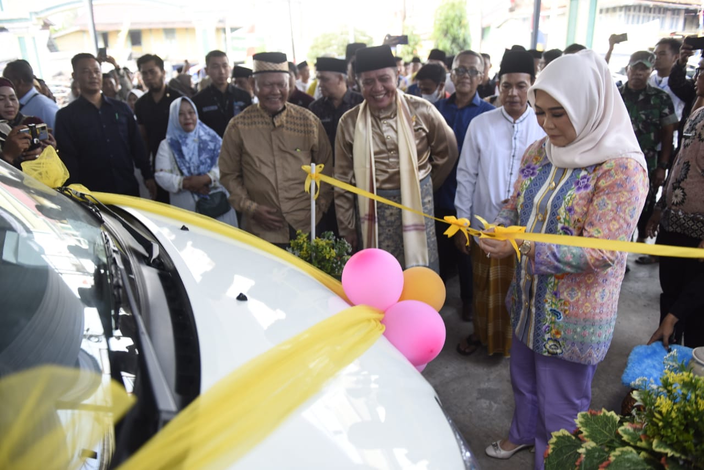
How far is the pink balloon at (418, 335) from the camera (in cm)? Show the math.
Edge pixels: (392, 305), (439, 353)
True size ≈ 22.9 cm
Size in pixels = √((439 - 392)² + (353 - 305)²) = 67 px
Focal length ≈ 490 px
Distance = focal length · true size / size in pixels = 490 · 22.9 / 67 = 167.5 cm
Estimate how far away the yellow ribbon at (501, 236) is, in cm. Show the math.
Edge pixels: (477, 238), (520, 238)
True size ≈ 16.4 cm
Size in pixels = 520 - 477 = 43 px
Distance = focal length · true size / size in pixels = 490 · 16.4 / 43 = 186.9 cm
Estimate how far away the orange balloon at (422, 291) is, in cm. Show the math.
Edge pixels: (403, 281), (446, 293)
True size ≈ 18.6 cm
Size in pixels = √((446 - 403)² + (293 - 281)²) = 45 px
Distance = focal length · true size / size in pixels = 490 · 18.6 / 45 = 202.5 cm
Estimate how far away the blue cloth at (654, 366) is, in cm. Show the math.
Edge pixels: (624, 368), (692, 357)
True size ≈ 32.8 cm
Size in pixels = √((692 - 624)² + (368 - 357)²) = 69 px
Distance = focal length · true size / size in pixels = 490 · 32.8 / 69 = 232.9 cm
